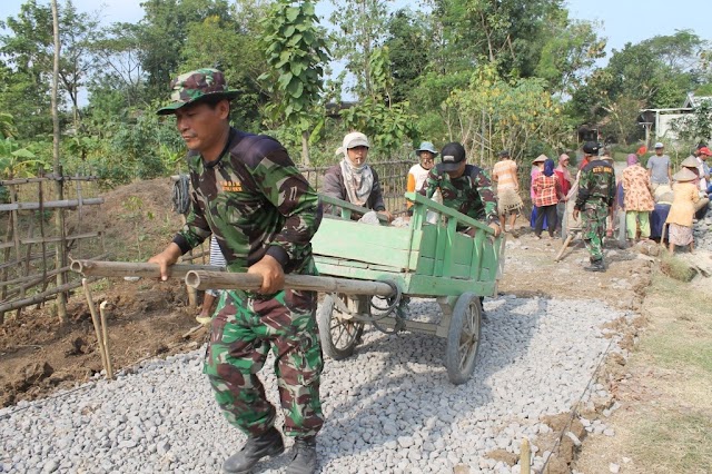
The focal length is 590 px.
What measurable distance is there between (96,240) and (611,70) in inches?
1496

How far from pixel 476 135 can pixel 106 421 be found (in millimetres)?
14467

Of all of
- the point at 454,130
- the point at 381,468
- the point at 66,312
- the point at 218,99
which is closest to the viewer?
the point at 218,99

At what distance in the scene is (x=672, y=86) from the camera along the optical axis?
39531 mm

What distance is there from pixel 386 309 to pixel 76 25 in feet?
95.2

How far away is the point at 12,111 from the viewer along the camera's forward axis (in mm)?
21844

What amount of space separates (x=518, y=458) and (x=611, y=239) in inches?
350

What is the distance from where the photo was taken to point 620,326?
5984mm

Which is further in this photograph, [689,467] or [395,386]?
[395,386]

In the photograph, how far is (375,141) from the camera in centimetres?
1205

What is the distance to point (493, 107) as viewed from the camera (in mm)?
15109

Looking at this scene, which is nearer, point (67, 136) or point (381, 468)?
point (381, 468)

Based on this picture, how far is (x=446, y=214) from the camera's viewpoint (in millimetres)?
4211

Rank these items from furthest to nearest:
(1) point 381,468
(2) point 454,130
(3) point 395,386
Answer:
(2) point 454,130, (3) point 395,386, (1) point 381,468

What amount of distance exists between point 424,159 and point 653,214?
214 inches

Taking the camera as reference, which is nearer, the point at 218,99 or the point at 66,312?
the point at 218,99

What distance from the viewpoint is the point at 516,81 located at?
17.2m

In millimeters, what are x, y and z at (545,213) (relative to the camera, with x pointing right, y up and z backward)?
(3660, 461, -11391)

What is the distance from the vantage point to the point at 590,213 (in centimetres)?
864

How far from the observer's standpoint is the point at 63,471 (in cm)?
319

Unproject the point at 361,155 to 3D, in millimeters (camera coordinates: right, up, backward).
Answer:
(43, 700, -5055)

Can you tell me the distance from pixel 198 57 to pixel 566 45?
17.0m

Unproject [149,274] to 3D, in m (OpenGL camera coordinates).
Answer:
(-0.81, -0.15, -2.31)
